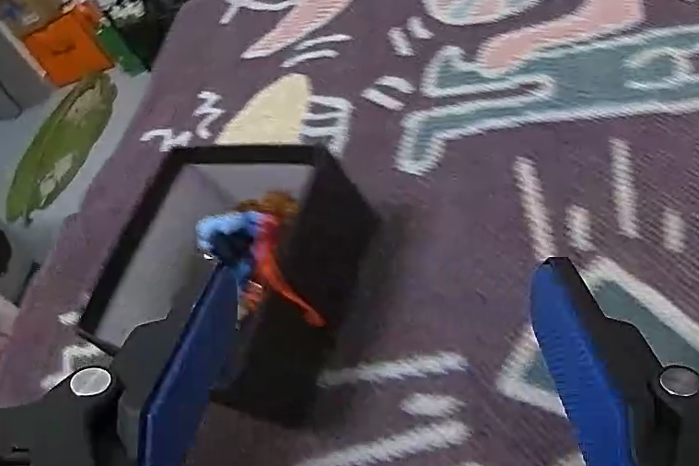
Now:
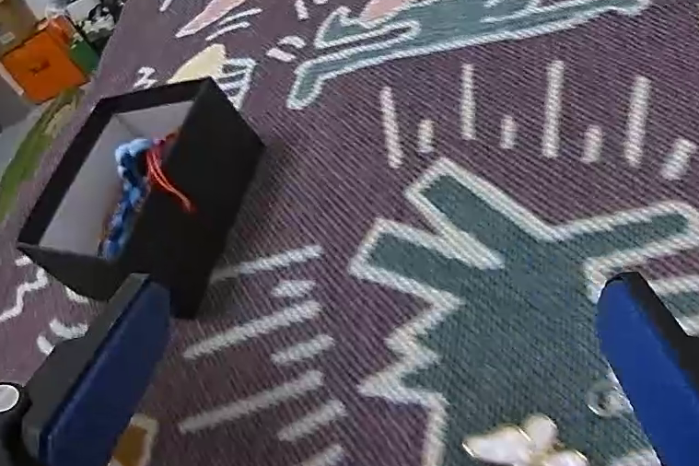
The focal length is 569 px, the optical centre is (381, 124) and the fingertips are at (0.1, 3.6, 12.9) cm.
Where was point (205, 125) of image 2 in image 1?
[320, 202]
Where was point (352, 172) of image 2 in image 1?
[493, 265]
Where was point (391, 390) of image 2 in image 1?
out of view
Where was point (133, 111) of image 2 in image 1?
[212, 165]
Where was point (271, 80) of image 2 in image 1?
[374, 131]
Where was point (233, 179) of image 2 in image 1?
[343, 258]
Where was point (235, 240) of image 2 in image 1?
[350, 336]
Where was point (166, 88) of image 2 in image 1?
[263, 145]
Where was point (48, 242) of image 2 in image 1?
[110, 326]
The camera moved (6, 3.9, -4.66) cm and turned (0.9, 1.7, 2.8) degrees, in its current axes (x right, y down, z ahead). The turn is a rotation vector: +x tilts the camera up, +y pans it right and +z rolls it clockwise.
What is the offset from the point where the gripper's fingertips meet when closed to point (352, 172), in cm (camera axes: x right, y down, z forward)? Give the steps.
Match in image 1: (493, 265)
Lens distortion: small
Without the rotation = (493, 265) rotated by (-0.9, -1.7, -2.8) degrees = (483, 268)
Parallax in x = 483 − 352 = 131 px
Pixels from centre = 483 − 381 = 102 px
Depth = (focal length × move right − pixels from centre × move ahead) ÷ parallax = (569 × 6 − 102 × (-4.66)) ÷ 131 = (3414 − (-475.32)) ÷ 131 = 3889.32 ÷ 131 = 29.7 cm
Right of the camera = (x − centre x) × depth ÷ focal length = (352 − 381) × 29.7 ÷ 569 = -1.5 cm
Down from the camera = (y − centre y) × depth ÷ focal length = (172 − 124) × 29.7 ÷ 569 = 2.5 cm
From the fingertips = (right, down, depth) − fingertips = (-1.5, 2.5, 29.7) − (0.1, 3.6, 12.9) = (-1.6, -1.1, 16.8) cm
Between the fingers? no
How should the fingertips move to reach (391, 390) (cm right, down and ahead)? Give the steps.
Match in image 1: out of view, so can't triangulate
Estimated depth ≈ 20.2 cm
Right of the camera ≈ 0.4 cm
Down from the camera ≈ 10.2 cm
From the fingertips = (right, down, depth) − fingertips = (0.4, 10.2, 20.2) − (0.1, 3.6, 12.9) = (0.3, 6.6, 7.3) cm
Between the fingers? no
